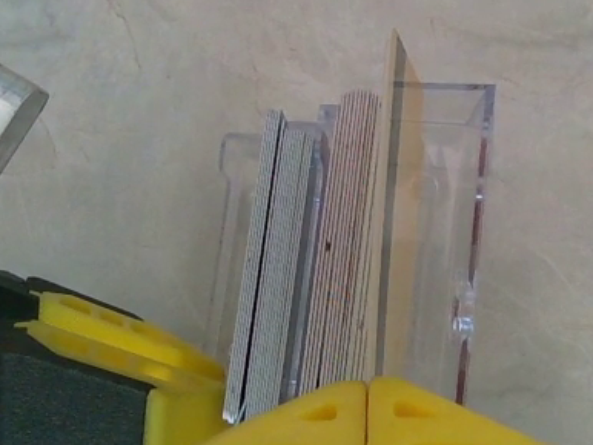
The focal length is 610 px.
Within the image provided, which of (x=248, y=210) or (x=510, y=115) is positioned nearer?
(x=510, y=115)

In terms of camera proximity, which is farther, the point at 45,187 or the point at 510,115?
the point at 45,187

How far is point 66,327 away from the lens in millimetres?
184

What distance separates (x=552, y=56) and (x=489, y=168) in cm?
5.0

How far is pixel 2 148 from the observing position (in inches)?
5.67

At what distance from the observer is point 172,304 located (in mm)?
258

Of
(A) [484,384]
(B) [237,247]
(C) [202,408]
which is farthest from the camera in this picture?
(B) [237,247]

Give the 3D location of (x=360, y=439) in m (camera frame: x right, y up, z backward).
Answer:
(0.008, -0.026, -0.073)

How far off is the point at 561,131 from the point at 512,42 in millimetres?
41

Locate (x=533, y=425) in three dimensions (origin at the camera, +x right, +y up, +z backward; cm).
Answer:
(8.4, -7.2, -21.0)

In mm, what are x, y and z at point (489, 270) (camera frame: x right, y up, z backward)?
(72, -18, -220)

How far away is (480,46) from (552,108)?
1.48 inches

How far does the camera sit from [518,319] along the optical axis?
21.5 cm

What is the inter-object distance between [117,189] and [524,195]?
17.2 cm

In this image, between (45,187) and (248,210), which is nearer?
(248,210)

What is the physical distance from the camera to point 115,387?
0.150 metres

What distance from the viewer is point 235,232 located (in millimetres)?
252

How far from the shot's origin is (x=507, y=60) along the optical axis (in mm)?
226

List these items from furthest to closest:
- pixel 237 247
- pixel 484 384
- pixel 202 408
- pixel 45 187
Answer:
1. pixel 45 187
2. pixel 237 247
3. pixel 484 384
4. pixel 202 408

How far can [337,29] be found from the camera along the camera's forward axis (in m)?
0.249

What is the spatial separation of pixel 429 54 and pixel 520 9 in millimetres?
39

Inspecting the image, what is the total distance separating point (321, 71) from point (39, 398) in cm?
16.1

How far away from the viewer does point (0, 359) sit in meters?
0.142
